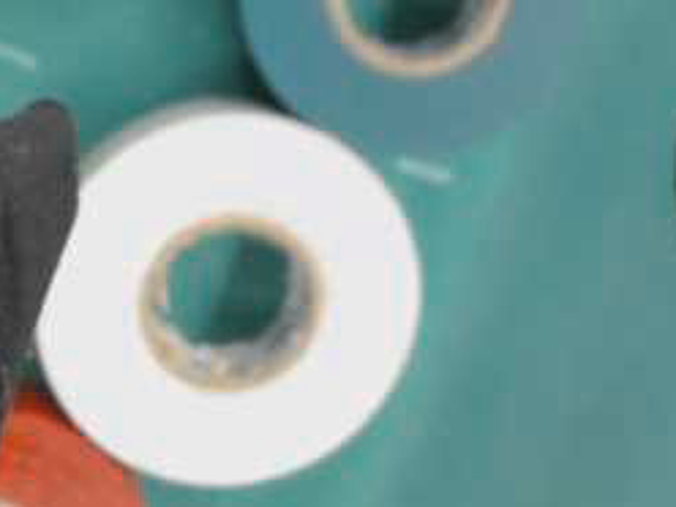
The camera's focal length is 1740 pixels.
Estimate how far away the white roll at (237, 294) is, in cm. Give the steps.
True span ≈ 7.8 cm
Edge pixels: (182, 481), (290, 120)
Span in pixels = √((290 - 182)² + (481 - 120)²) = 377 px
Distance = focal length · true span / span in pixels = 1740 · 7.8 / 377 = 36.0 cm
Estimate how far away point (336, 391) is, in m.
0.36
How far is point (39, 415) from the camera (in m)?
0.35
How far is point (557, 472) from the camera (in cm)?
40.5
